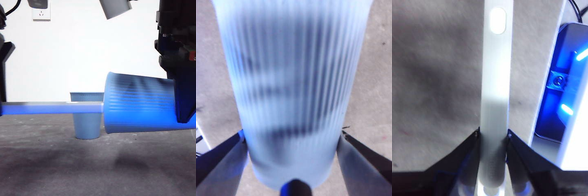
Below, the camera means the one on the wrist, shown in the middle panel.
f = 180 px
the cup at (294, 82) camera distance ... 7 centimeters
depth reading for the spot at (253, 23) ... 6 centimeters
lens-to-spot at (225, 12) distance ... 6 centimeters
